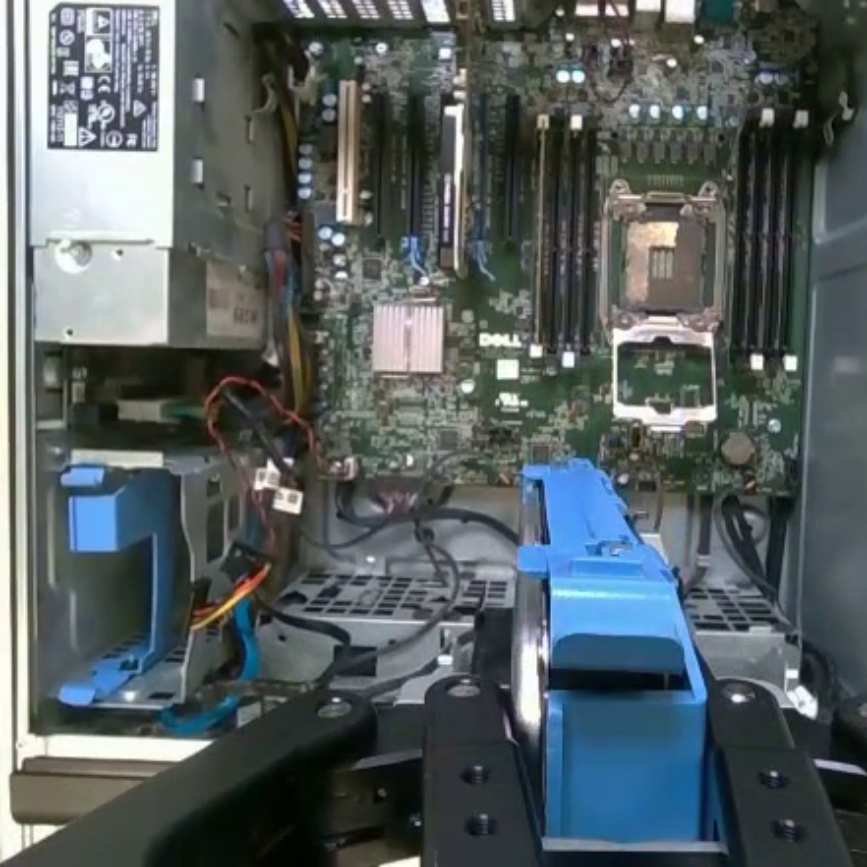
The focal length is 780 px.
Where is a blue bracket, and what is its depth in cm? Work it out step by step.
Pixel: (626, 720)
Endpoints: (549, 659), (693, 644)
Span in pixels = sqrt((693 - 549)^2 + (659 - 644)^2) = 145 px
Actual span ≈ 2.0 cm
Depth = focal length * actual span / span in pixels = 780 * 2.0 / 145 = 10.8 cm
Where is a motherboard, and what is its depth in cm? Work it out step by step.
Pixel: (555, 232)
Endpoints: (307, 249), (807, 249)
Span in pixels = 807 - 307 = 500 px
Actual span ≈ 31.4 cm
Depth = focal length * actual span / span in pixels = 780 * 31.4 / 500 = 49.0 cm
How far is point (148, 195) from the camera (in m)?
0.347
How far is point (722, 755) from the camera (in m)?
0.096
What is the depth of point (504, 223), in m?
0.481
